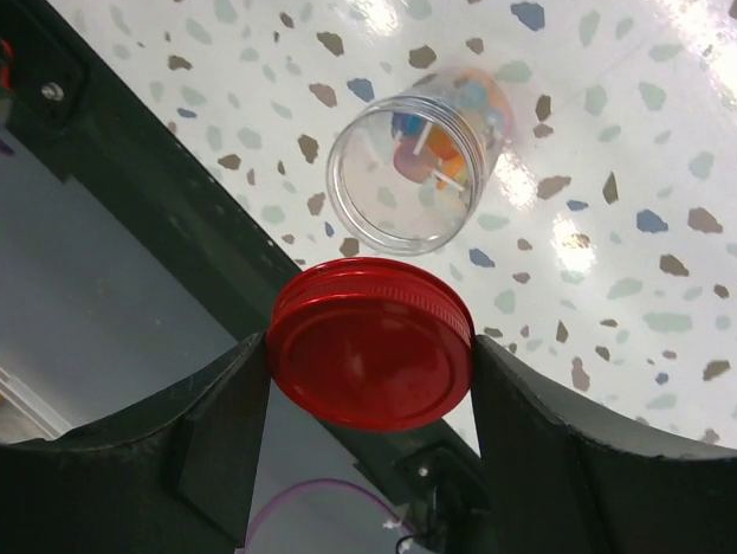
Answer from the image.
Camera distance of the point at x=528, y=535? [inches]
Approx. 3.5 inches.

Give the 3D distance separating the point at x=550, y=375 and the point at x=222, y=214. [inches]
Approx. 11.1 inches.

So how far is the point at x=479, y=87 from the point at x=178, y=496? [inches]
Approx. 10.1 inches.

